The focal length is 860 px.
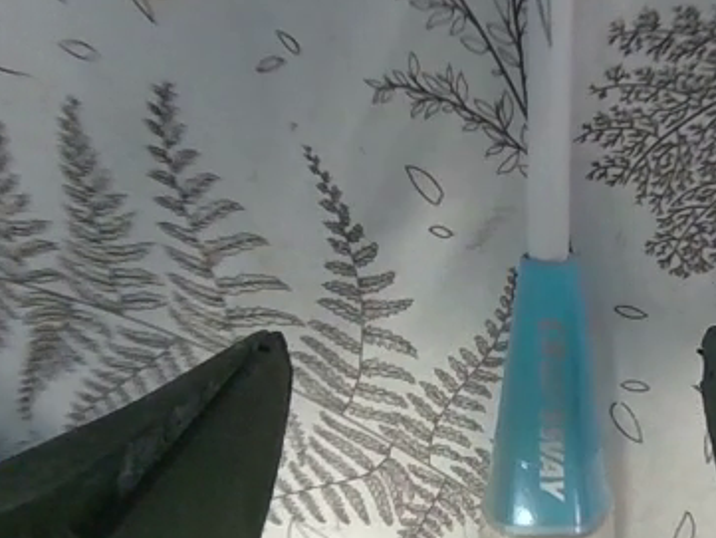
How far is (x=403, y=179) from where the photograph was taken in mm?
154

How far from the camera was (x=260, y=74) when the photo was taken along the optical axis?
0.508 feet

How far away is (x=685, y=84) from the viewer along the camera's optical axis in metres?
0.132

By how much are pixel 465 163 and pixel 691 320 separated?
50 mm

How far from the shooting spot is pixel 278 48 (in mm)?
152

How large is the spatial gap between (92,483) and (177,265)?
0.091m

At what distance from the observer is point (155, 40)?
159mm

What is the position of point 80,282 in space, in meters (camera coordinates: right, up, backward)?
(-0.055, -0.003, -0.186)

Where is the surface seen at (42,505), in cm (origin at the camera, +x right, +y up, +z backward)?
(-2.8, -2.1, -8.2)

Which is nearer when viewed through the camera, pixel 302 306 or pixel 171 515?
pixel 171 515

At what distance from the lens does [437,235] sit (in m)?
0.157

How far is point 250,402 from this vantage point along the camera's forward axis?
0.131 meters

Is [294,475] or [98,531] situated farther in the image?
[294,475]

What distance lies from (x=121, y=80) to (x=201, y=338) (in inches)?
2.08

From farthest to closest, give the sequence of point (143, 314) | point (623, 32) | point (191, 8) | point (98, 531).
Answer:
point (143, 314)
point (191, 8)
point (623, 32)
point (98, 531)

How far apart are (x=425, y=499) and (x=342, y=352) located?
3.7 centimetres

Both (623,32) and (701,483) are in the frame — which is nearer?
(623,32)

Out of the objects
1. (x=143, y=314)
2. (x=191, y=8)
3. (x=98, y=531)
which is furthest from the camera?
(x=143, y=314)

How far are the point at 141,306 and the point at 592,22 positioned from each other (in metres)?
0.106

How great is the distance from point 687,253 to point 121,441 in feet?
0.314

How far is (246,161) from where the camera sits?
0.163 meters

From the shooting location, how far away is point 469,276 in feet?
0.518

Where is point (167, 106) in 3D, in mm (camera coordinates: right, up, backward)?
(-34, 30, -163)
